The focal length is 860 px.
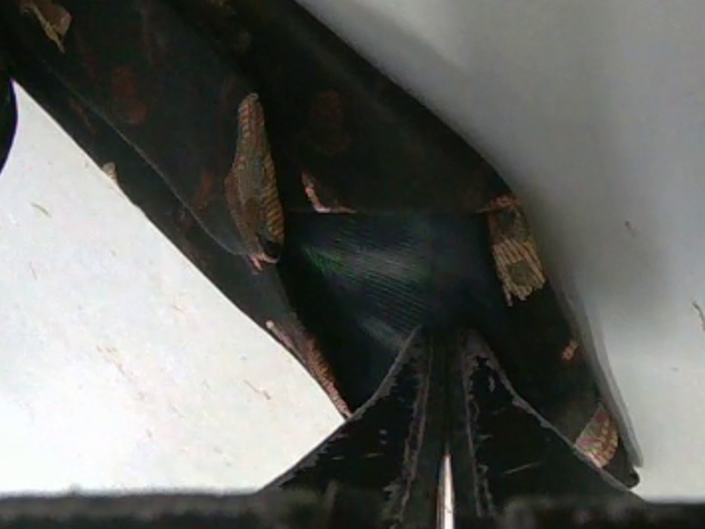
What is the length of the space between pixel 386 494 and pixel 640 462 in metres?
0.074

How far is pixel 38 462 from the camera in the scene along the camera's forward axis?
403 mm

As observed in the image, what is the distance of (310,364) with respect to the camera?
168mm

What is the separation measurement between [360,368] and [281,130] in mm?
48

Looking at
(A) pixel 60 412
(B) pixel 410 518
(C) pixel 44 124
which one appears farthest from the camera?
(A) pixel 60 412

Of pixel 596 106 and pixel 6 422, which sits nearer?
pixel 596 106

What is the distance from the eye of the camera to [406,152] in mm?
124

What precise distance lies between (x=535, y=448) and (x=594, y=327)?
0.044 metres

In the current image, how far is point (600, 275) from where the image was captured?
121 mm

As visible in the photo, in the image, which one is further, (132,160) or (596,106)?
(132,160)

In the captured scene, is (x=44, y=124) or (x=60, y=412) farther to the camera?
(x=60, y=412)

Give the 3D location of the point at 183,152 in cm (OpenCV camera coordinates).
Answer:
(-2.7, -1.9, 14.6)

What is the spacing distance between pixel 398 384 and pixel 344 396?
5.6 cm

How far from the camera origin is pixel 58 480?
1.304 feet

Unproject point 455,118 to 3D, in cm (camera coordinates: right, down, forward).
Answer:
(1.5, -2.1, 12.3)

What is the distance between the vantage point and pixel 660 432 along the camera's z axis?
130mm

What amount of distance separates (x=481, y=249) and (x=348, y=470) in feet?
0.155

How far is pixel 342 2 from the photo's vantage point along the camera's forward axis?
126mm

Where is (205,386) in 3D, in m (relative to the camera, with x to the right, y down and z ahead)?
(-0.039, 0.033, 0.237)

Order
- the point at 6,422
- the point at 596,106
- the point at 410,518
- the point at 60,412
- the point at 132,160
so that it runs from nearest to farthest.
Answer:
the point at 410,518 < the point at 596,106 < the point at 132,160 < the point at 60,412 < the point at 6,422

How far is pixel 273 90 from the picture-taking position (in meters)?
0.137

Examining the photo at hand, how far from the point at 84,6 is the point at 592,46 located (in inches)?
3.64

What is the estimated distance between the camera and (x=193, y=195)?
148 mm
